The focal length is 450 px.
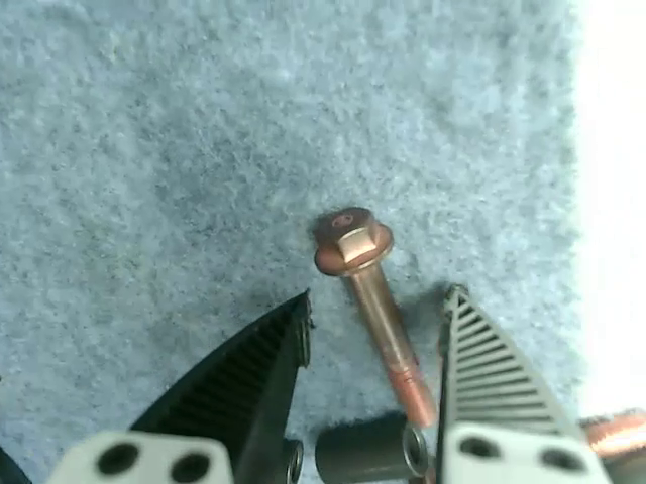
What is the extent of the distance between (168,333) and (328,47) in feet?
0.341

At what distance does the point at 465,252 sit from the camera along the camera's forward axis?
0.118 metres

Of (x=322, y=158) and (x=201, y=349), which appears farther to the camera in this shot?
(x=201, y=349)

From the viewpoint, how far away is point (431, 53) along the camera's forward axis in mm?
99

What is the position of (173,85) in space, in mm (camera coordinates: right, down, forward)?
(-37, -38, 113)

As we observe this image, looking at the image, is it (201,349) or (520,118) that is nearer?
(520,118)

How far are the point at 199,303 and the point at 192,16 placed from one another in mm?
82

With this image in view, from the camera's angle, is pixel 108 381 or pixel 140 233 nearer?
pixel 140 233

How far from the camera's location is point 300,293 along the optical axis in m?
0.134

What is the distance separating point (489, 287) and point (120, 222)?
107 millimetres

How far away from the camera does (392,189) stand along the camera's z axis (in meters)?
0.114

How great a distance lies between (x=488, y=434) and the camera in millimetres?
76

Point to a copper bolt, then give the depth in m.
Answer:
(368, 304), 0.123 m

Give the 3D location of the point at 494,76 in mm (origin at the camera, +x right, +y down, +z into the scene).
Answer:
(37, -35, 98)

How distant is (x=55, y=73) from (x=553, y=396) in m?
0.137

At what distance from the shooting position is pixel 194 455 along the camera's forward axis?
74 mm

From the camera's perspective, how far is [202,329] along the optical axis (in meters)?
0.149

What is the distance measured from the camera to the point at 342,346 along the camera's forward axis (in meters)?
0.140
